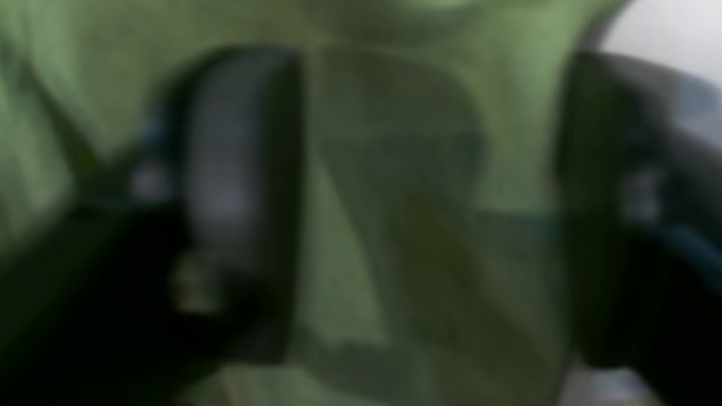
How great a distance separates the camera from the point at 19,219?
152 millimetres

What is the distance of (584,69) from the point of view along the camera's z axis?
0.095m

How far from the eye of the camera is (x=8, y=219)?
0.504 ft

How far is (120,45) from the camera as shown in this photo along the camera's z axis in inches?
4.97

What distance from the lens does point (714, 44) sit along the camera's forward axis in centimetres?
9.5

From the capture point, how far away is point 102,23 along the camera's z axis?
12.5 cm

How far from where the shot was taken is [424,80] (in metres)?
0.106

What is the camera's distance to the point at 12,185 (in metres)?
0.149

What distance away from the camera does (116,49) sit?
127mm
